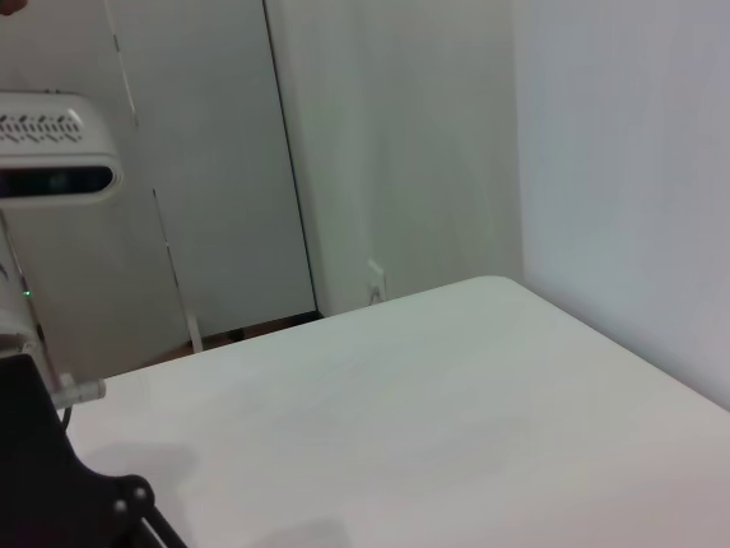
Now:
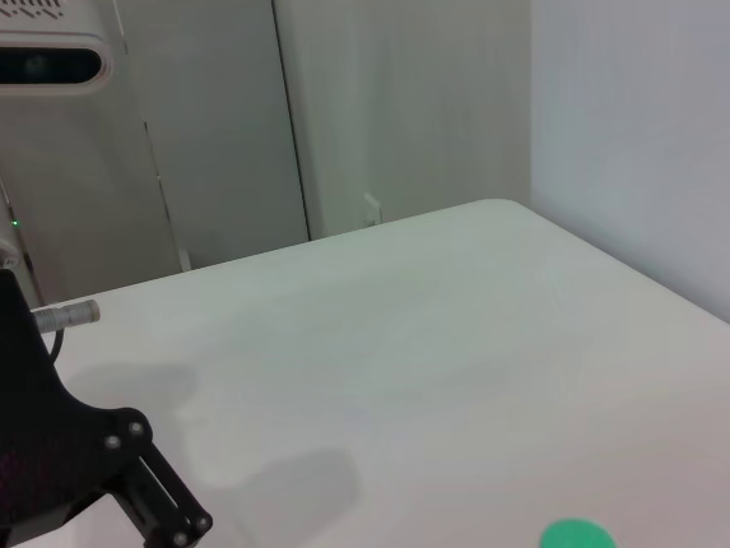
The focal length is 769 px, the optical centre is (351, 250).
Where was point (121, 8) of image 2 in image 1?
[132, 85]
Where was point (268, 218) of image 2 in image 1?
[274, 283]
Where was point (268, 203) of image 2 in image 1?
[274, 268]
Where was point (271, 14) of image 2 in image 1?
[276, 88]
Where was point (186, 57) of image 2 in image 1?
[194, 130]
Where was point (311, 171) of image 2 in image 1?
[316, 237]
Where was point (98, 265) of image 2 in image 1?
[108, 333]
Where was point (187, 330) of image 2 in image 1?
[194, 413]
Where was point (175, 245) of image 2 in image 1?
[183, 310]
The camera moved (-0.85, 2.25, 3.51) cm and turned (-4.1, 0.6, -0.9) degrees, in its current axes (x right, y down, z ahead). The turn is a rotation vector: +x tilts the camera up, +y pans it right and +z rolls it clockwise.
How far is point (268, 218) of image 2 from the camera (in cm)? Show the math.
In image 1: (274, 283)
Lens distortion: small
Corrected for the turn = (274, 283) rotated by (4.1, -0.6, 0.9) degrees = (266, 227)
Disparity in y = 227 − 218 = 9 px, too small to triangulate
Estimated depth ≈ 223.1 cm
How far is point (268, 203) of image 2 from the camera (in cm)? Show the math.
In image 1: (274, 268)
Lens distortion: small
Corrected for the turn = (274, 268) rotated by (4.1, -0.6, 0.9) degrees = (266, 212)
Disparity in y = 212 − 203 = 9 px, too small to triangulate
Estimated depth ≈ 221.3 cm
